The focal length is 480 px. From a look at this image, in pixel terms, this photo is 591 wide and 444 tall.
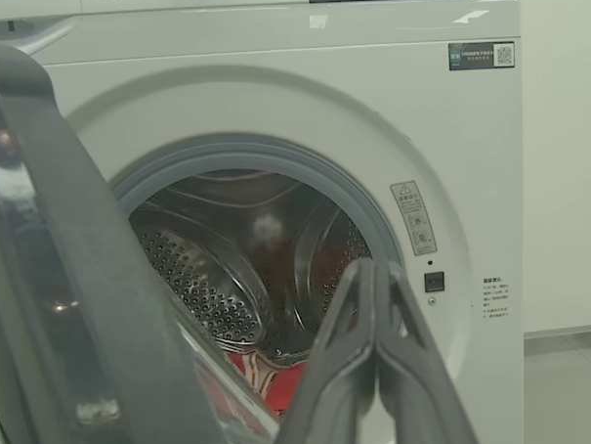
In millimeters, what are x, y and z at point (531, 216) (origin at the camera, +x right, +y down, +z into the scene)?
(562, -12, 1069)

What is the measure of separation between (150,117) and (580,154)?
0.984 meters

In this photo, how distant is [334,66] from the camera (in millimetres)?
422

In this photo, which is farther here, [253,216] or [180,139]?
[253,216]

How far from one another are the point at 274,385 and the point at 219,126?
0.303 meters

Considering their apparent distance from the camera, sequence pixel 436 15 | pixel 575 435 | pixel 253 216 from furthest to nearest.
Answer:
1. pixel 575 435
2. pixel 253 216
3. pixel 436 15

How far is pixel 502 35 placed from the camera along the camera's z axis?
415 millimetres

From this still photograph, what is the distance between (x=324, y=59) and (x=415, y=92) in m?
0.087

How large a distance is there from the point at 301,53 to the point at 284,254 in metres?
0.376

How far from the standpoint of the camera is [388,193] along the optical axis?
18.10 inches

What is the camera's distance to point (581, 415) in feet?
3.039

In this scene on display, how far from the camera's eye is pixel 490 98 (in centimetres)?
42.5

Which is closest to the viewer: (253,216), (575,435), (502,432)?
(502,432)

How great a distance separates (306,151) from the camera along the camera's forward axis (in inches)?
17.80

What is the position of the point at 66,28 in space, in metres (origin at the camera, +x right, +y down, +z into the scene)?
(-0.188, -0.161, 0.425)

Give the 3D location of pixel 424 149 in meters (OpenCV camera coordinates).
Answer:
(0.121, -0.068, 0.433)

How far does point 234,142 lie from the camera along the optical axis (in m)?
0.450

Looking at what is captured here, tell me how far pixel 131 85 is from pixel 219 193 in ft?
0.984

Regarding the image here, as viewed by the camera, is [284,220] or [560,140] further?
[560,140]

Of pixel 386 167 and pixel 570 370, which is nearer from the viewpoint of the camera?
pixel 386 167

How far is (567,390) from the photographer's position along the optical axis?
101.3 centimetres

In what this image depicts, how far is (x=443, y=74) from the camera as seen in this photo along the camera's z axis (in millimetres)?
421

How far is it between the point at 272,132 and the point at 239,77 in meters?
0.055
